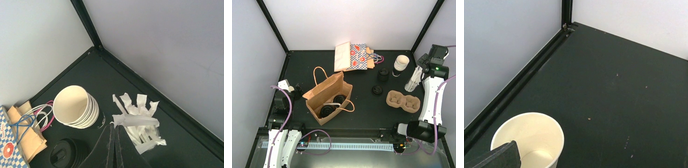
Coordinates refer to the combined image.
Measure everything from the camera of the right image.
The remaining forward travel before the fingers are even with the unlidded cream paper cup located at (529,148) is 16cm.
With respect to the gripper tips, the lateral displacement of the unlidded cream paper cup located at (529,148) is 13cm to the left.
